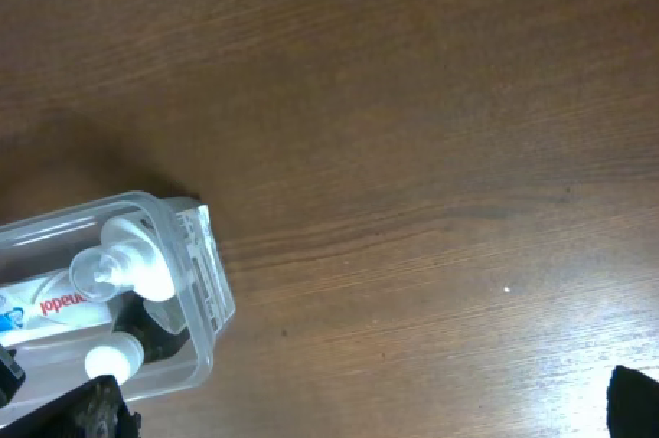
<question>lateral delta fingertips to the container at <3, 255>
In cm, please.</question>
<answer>left: 30.4</answer>
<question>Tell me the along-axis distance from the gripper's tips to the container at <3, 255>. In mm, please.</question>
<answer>287</answer>
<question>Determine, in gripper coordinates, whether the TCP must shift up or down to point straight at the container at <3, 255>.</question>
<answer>down</answer>
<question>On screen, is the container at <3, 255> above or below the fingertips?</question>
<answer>above</answer>
